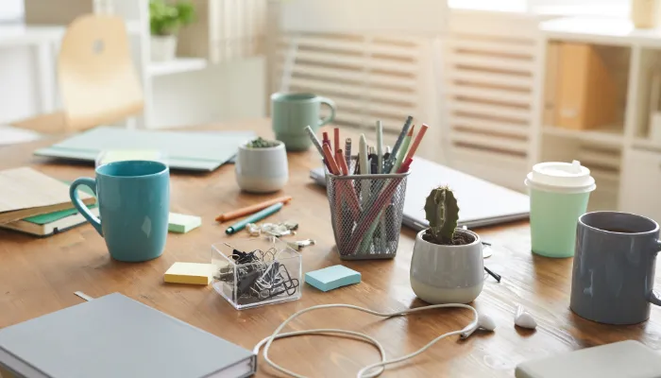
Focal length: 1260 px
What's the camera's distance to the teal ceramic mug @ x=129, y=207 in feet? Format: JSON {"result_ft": 4.4}
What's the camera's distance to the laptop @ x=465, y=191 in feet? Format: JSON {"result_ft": 5.2}
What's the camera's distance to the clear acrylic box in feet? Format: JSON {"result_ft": 4.2}
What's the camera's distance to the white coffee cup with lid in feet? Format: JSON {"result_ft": 4.5}
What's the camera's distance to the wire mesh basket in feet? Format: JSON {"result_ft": 4.5}
